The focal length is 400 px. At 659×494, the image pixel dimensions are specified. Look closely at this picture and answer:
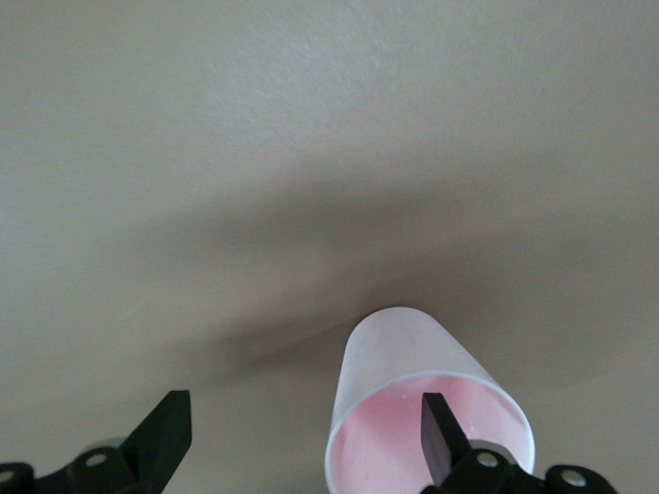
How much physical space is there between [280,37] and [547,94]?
0.415 feet

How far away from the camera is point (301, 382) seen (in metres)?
0.222

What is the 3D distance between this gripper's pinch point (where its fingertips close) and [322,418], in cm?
7.2

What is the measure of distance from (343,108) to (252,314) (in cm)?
11.3

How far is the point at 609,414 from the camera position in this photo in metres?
0.232

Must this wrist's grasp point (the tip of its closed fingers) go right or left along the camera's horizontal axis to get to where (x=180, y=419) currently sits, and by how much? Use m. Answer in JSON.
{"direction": "left", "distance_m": 0.044}

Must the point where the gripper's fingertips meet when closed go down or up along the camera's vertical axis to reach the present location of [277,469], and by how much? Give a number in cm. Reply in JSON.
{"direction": "down", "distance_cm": 6.8}

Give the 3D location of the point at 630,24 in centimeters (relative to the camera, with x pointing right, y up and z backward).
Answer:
(13.4, 10.3, -17.9)

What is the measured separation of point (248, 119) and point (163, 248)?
77 millimetres

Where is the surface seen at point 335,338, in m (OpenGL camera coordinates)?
(0.001, -0.047, -0.215)

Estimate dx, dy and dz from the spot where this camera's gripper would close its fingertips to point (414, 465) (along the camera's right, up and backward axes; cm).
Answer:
(4.7, -3.5, -1.6)

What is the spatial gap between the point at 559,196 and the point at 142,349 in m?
0.232

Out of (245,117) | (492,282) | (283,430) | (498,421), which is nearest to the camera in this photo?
(498,421)

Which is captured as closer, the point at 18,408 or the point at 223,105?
the point at 223,105

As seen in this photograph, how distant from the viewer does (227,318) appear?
0.211 metres

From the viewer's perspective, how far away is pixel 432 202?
19.8cm

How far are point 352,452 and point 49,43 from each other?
224 mm

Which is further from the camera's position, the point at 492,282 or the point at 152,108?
the point at 492,282

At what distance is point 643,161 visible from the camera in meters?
0.195

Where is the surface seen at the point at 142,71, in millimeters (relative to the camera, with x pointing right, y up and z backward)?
(-86, 82, -180)

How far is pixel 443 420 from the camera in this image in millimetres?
127

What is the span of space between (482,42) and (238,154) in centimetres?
12.4

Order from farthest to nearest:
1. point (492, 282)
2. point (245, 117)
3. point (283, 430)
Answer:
point (283, 430) > point (492, 282) > point (245, 117)

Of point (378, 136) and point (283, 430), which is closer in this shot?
point (378, 136)

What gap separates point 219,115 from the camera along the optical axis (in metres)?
0.185

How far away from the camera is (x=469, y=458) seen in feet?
0.346

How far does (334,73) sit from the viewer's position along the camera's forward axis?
0.597 feet
